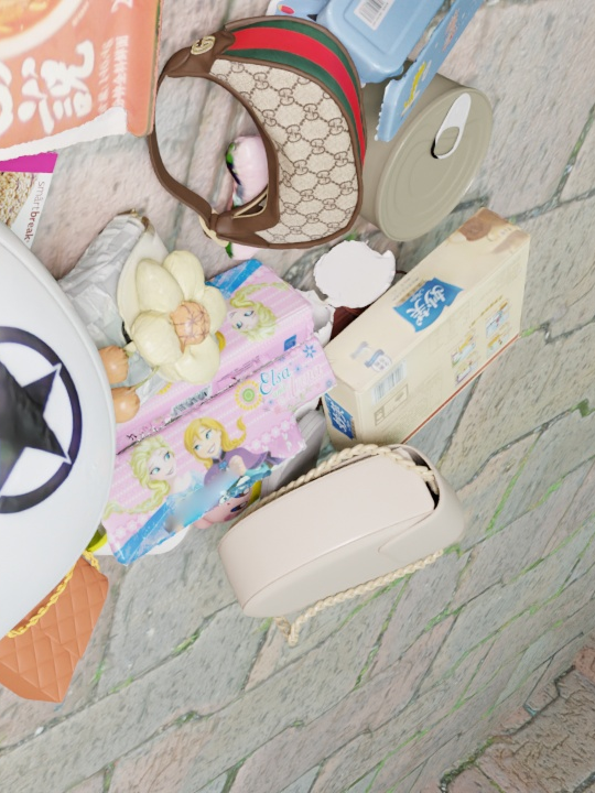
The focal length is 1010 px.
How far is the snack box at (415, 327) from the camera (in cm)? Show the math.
Opposite edges: (328, 430), (529, 246)
Real size: about 23.8 cm
Size in the image = sqrt((529 - 328)^2 + (430 - 246)^2) = 273 px
Depth = focal length * real size / size in the image = 1010 * 23.8 / 273 = 88.1 cm
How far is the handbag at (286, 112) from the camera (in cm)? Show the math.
Opposite edges: (259, 16), (259, 247)
Real size: about 15.1 cm
Size in the image = 247 - 16 = 231 px
Depth = focal length * real size / size in the image = 1010 * 15.1 / 231 = 66.0 cm
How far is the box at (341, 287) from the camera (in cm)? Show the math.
Opposite edges: (391, 252), (293, 411)
Real size: about 16.2 cm
Size in the image = sqrt((391 - 293)^2 + (411 - 252)^2) = 187 px
Depth = focal length * real size / size in the image = 1010 * 16.2 / 187 = 87.5 cm
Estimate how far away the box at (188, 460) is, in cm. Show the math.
Opposite edges: (272, 272), (120, 563)
Real size: about 24.1 cm
Size in the image = sqrt((272 - 120)^2 + (563 - 272)^2) = 328 px
Depth = focal length * real size / size in the image = 1010 * 24.1 / 328 = 74.2 cm
